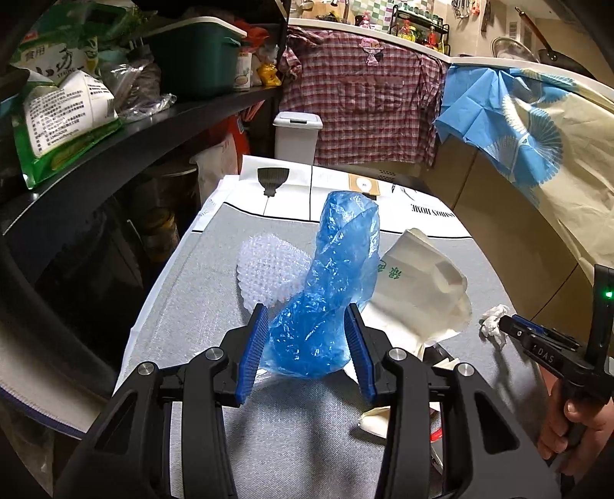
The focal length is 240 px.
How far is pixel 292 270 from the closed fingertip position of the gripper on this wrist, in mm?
97

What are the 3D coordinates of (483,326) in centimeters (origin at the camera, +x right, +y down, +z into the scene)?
(20.9, 9.0, 21.3)

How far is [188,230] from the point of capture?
291mm

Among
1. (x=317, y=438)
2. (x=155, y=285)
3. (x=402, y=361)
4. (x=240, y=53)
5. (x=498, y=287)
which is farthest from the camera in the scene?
(x=240, y=53)

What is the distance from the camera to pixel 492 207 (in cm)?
62.1

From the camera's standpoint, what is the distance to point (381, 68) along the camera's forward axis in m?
0.80

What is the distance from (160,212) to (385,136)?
1040mm

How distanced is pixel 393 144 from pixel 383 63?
1.359 ft

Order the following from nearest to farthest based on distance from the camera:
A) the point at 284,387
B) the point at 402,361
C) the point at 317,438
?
the point at 402,361 → the point at 317,438 → the point at 284,387

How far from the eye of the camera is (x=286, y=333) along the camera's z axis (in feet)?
0.37

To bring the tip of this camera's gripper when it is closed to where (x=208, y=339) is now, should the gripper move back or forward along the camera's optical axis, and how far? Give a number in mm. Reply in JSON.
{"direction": "forward", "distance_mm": 46}

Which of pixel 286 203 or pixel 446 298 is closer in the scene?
pixel 446 298

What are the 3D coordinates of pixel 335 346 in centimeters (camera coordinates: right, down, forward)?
(1.4, 4.9, 11.3)

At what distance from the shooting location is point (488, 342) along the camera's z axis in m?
0.20

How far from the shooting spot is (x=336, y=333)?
4.56 inches

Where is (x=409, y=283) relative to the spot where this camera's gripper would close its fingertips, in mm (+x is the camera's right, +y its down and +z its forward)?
(84, -8, 50)

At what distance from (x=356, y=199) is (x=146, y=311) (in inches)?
8.52

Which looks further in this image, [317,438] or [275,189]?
[275,189]

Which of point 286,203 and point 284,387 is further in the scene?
point 286,203

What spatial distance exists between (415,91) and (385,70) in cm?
17.6

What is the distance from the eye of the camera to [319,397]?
160 millimetres

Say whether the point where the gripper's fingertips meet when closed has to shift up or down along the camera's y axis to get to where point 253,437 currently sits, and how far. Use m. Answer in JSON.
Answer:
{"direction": "down", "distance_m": 0.101}

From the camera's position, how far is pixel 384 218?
36.6cm

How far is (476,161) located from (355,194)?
860mm

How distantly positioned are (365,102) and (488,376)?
111.4 centimetres

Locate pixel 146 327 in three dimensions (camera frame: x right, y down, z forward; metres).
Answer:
(-0.144, 0.068, 0.167)

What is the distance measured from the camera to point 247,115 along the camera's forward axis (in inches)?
26.97
